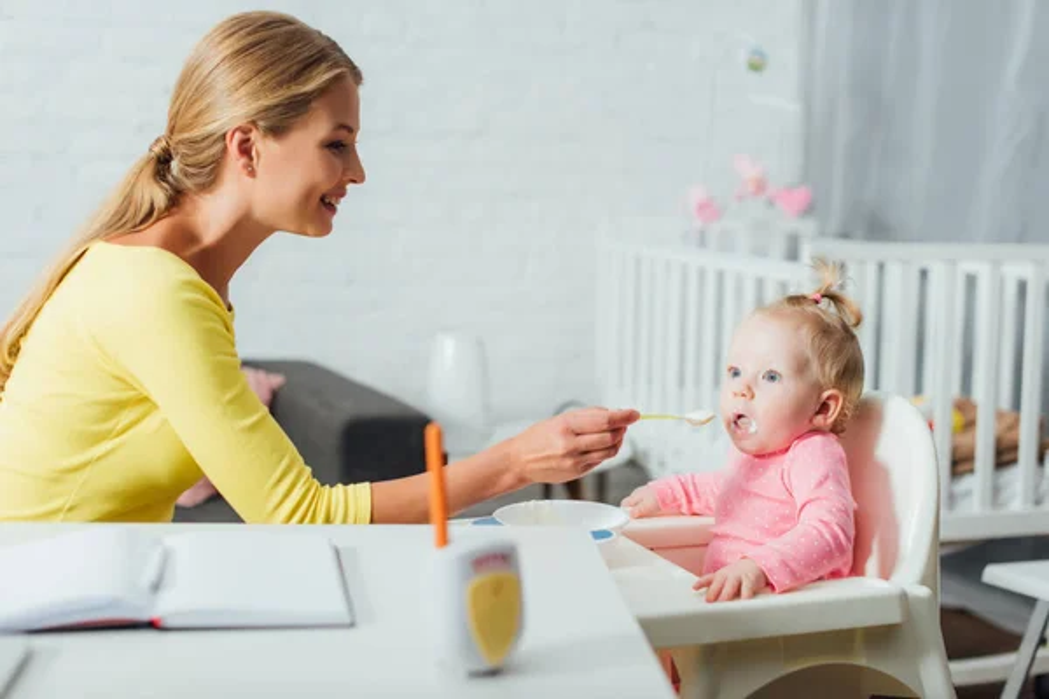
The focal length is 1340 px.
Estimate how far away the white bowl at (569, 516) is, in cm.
140.4
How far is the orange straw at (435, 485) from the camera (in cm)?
84.7
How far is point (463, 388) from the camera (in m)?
3.42
